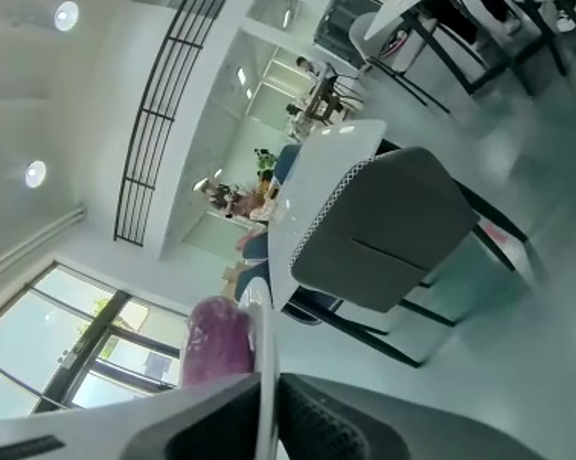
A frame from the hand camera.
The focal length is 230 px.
Question: How far away from the viewer does point 438,166 sit?
Answer: 1.5 ft

Question: How far away from the viewer does point 124,355 sit?
Answer: 10.1 ft

Question: How far away from the viewer does point 92,130 sit?
Answer: 13.5 ft

Question: How far away from the viewer does point 407,108 sit?
Answer: 6.5 ft

Question: How far away from the viewer does point 102,162 sit?
Answer: 14.5 ft

Question: How far away from the viewer does point 416,87 sit?
Answer: 4.5 ft

Question: depth from camera for point 454,168
Answer: 3.9 ft

